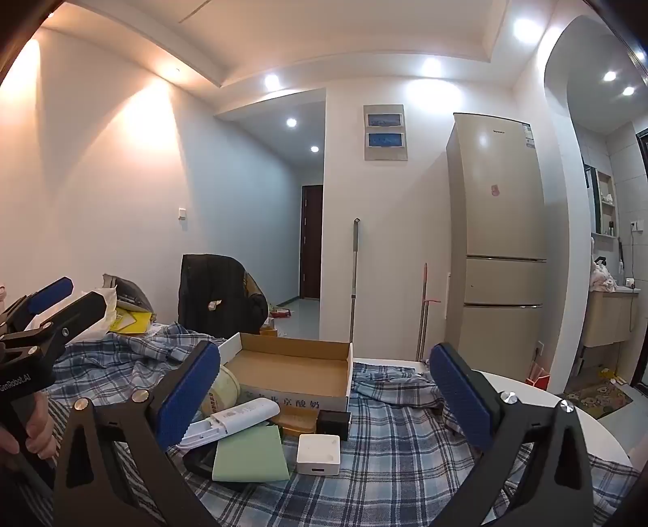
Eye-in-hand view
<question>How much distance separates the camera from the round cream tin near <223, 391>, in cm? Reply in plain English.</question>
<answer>Seen from the camera, the round cream tin near <223, 391> lies at a depth of 26.8 centimeters.</answer>
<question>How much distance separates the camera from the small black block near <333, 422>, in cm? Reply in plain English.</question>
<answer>Seen from the camera, the small black block near <333, 422> lies at a depth of 25.7 centimeters.</answer>
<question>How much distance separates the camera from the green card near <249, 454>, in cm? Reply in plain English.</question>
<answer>Seen from the camera, the green card near <249, 454> lies at a depth of 19.0 centimeters.</answer>
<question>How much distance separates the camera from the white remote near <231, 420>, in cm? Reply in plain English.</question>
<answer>Seen from the camera, the white remote near <231, 420> lies at a depth of 22.9 centimeters.</answer>
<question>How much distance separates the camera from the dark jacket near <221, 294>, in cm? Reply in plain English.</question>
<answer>Seen from the camera, the dark jacket near <221, 294> lies at a depth of 154.0 centimeters.</answer>
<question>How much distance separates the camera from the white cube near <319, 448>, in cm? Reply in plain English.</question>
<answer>Seen from the camera, the white cube near <319, 448> lies at a depth of 21.6 centimeters.</answer>
